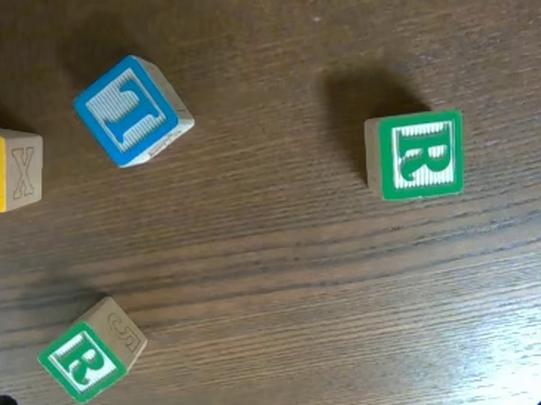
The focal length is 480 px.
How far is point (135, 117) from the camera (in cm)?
18.0
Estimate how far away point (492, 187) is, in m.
0.208
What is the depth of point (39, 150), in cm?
21.2
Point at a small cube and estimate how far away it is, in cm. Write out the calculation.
Pixel: (92, 355)
Edge pixels: (61, 383), (130, 320)
Apparent span = sqrt((130 - 61)^2 + (383 - 320)^2) = 93 px
Physical span ≈ 4.0 cm
Distance = focal length * physical span / apparent span = 480 * 4.0 / 93 = 20.6 cm
